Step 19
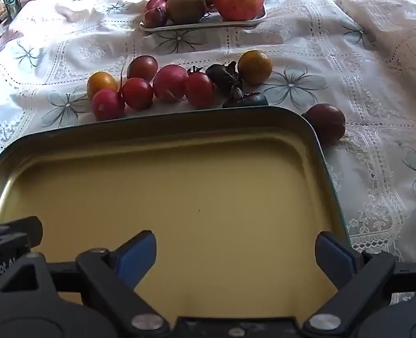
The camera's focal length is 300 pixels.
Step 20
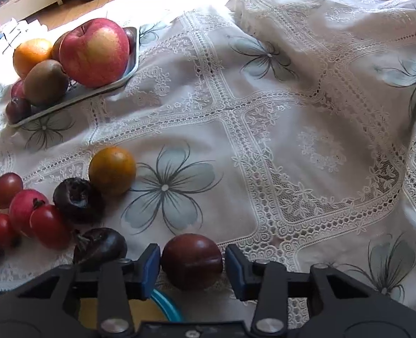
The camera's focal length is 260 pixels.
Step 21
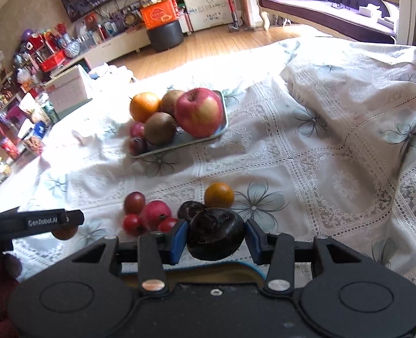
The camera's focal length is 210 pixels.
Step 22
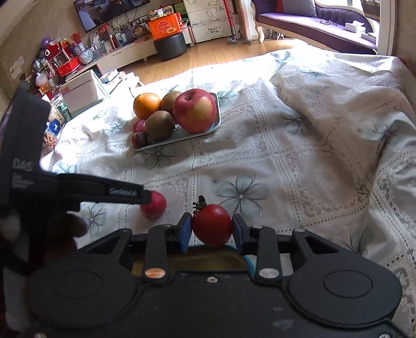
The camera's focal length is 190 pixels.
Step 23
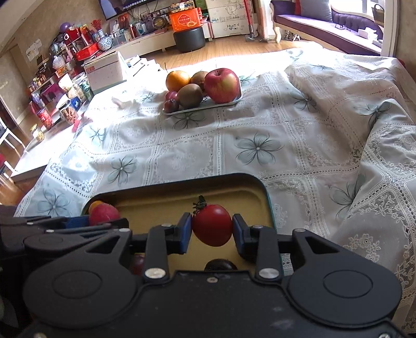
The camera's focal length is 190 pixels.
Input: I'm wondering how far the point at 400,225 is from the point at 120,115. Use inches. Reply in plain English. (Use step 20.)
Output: Taking depth into account, the point at 120,115 and the point at 400,225 are 10.2 inches apart.
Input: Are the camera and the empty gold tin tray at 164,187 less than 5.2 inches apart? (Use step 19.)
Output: No.
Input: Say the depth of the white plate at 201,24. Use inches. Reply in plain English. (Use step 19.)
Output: The depth of the white plate at 201,24 is 15.1 inches.
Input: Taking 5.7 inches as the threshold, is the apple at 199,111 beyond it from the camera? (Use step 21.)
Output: Yes.
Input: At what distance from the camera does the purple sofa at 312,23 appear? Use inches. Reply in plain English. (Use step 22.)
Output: Measured from the camera, the purple sofa at 312,23 is 39.6 inches away.
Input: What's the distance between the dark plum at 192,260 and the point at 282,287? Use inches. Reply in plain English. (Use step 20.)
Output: The direct distance between the dark plum at 192,260 and the point at 282,287 works out to 2.3 inches.
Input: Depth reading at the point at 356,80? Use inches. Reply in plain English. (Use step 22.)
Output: The camera is separated from the point at 356,80 by 12.9 inches.
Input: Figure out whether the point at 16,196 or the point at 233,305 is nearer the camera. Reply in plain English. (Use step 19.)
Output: The nearer to the camera, of the point at 233,305 and the point at 16,196, is the point at 233,305.
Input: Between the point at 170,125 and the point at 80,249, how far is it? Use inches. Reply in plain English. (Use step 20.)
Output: The segment joining the point at 80,249 and the point at 170,125 has a length of 5.0 inches.
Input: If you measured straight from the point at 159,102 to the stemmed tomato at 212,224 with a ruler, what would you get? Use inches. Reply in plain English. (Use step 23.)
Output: A string stretched from the point at 159,102 to the stemmed tomato at 212,224 would measure 16.5 inches.
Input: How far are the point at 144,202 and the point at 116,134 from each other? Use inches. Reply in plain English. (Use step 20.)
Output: Measured point to point, the point at 144,202 and the point at 116,134 are 3.1 inches apart.
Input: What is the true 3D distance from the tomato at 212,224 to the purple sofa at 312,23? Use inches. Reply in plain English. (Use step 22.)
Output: The estimated distance from the purple sofa at 312,23 to the tomato at 212,224 is 64.2 inches.
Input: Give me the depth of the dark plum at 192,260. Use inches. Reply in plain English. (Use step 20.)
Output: The range from the camera to the dark plum at 192,260 is 4.8 inches.
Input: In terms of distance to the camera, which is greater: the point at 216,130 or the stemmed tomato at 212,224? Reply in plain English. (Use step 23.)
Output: For the point at 216,130 versus the stemmed tomato at 212,224, the deeper object is the point at 216,130.
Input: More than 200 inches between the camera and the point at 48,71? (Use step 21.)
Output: No.
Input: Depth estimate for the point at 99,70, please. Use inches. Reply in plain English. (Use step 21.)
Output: The point at 99,70 sits 43.7 inches from the camera.
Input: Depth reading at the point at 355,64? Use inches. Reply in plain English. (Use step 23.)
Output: The camera is separated from the point at 355,64 by 15.8 inches.
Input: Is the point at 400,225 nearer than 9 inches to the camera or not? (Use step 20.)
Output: Yes.
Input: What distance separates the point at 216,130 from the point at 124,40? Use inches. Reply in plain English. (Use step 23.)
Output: The distance separating the point at 216,130 and the point at 124,40 is roughly 129.0 inches.
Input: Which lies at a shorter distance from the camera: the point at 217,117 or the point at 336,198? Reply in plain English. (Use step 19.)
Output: Weighing the point at 217,117 against the point at 336,198 for camera distance, the nearer is the point at 336,198.
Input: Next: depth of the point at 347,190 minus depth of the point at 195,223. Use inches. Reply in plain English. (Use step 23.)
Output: Along the optical axis, the point at 347,190 lies beyond the point at 195,223 by 4.1 inches.
